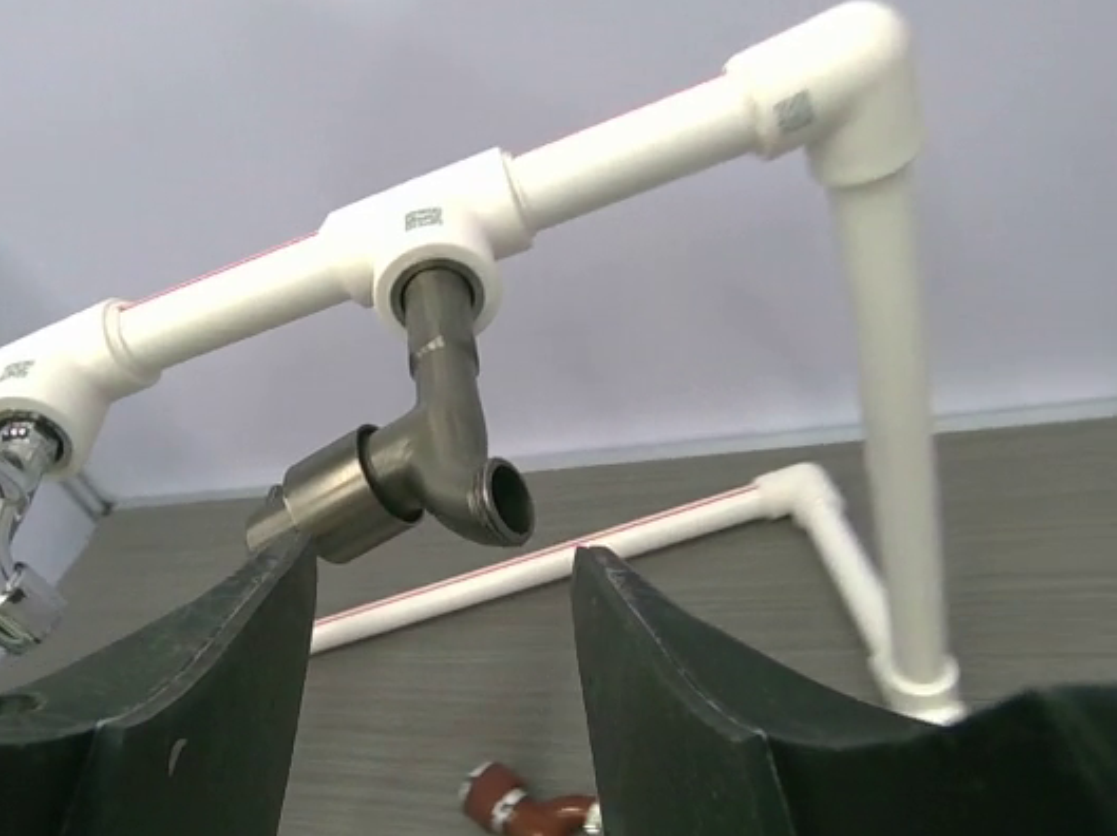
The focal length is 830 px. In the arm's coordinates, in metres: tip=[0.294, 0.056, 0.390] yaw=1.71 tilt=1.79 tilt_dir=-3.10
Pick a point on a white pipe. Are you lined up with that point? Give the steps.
White pipe: pixel (871, 212)
Going straight down, the gripper lands: below the picture
Error right in the picture ≈ 0.128 m
Error up in the picture ≈ 0.145 m
Picture right, in the arm's axes = (cos(yaw), sin(yaw)) = (cos(1.71), sin(1.71)) = (-0.139, 0.990)
Picture up, in the arm's axes = (-sin(yaw), cos(yaw)) = (-0.990, -0.139)
Move = error right * picture right + error up * picture up = 0.128 * (-0.139, 0.990) + 0.145 * (-0.990, -0.139) = (-0.161, 0.107) m
New position = tip + move = (0.294, 0.056) + (-0.161, 0.107) = (0.133, 0.163) m
Length of the move = sqrt((-0.161)^2 + 0.107^2) = 0.193 m
Lined up (within 0.02 m)? 0.193 >= 0.02, so no
